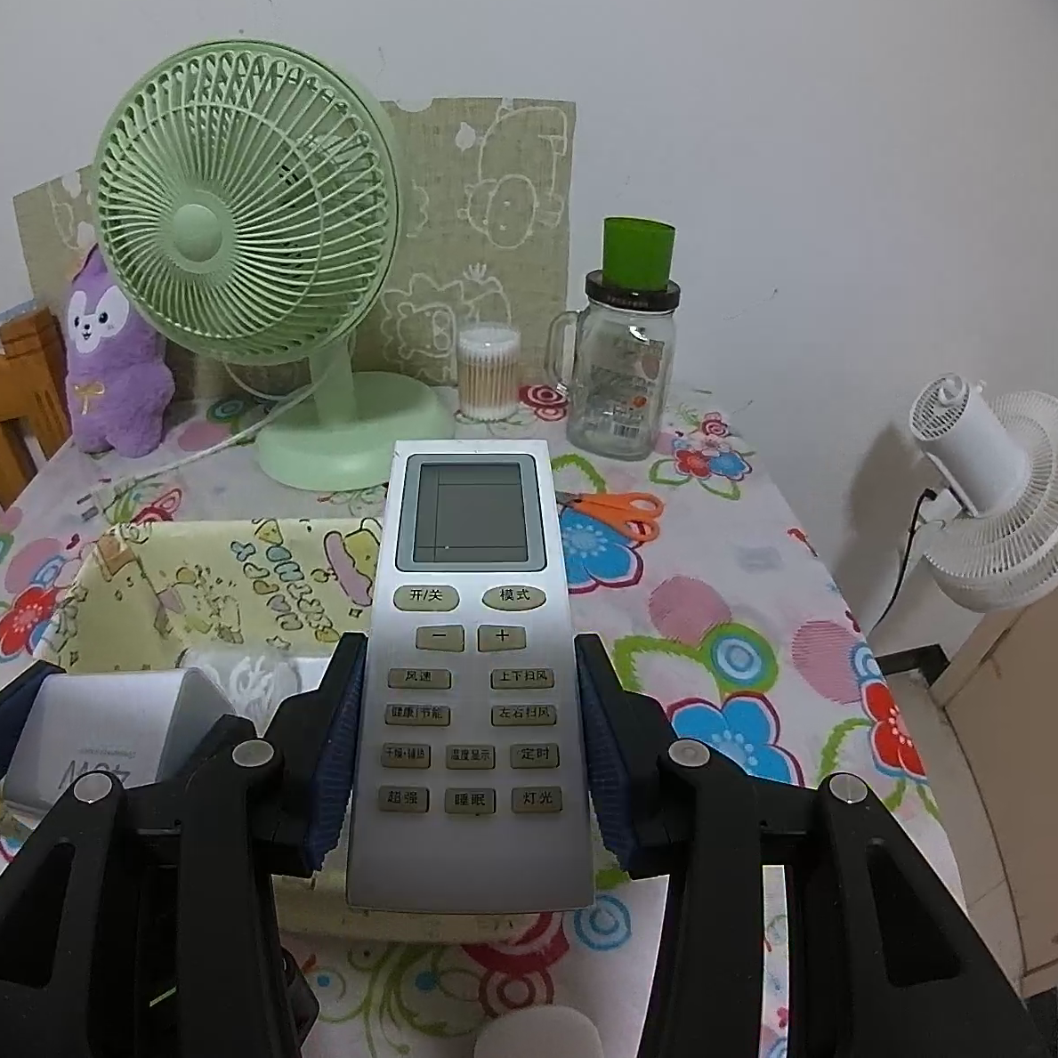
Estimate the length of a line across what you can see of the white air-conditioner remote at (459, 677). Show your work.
Physical size ≈ 4.2 cm
Opposite edges: (365, 677), (576, 677)
Size in pixels = 576 - 365 = 211 px
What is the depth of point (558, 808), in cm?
8.7
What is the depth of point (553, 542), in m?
0.129
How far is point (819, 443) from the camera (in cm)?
59.7
